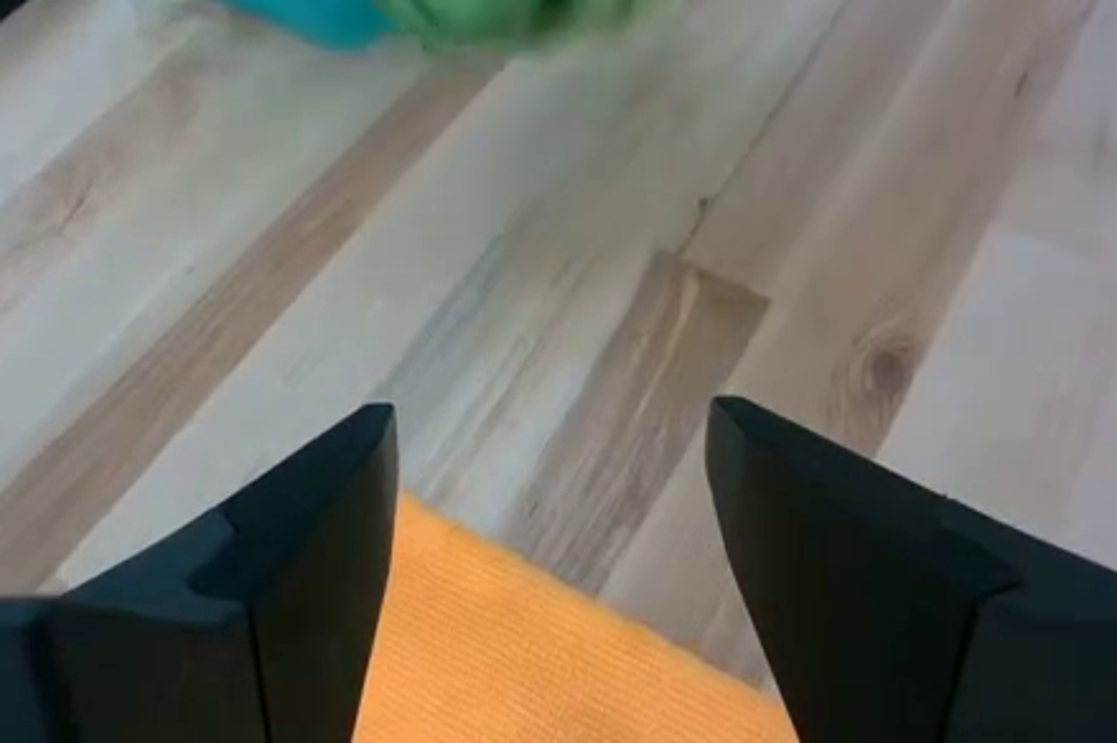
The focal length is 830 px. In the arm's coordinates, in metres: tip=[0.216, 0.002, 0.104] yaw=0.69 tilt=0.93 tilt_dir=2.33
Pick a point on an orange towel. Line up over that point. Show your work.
Orange towel: at (510, 665)
Spot straight below the gripper: (555, 613)
Error right in the image ≈ -0.012 m
Error up in the image ≈ -0.011 m
Image right, in the arm's axes = (cos(yaw), sin(yaw)) = (cos(0.69), sin(0.69)) = (0.771, 0.637)
Image up, in the arm's axes = (-sin(yaw), cos(yaw)) = (-0.637, 0.771)
Move = error right × image right + error up × image up = -0.012 × (0.771, 0.637) + (-0.011) × (-0.637, 0.771) = (-0.002, -0.016) m
New position = tip + move = (0.216, 0.002) + (-0.002, -0.016) = (0.214, -0.014) m
Length of the move = √((-0.002)² + (-0.016)²) = 0.016 m
Already lined up (within 0.02 m)? 0.016 < 0.02, so yes
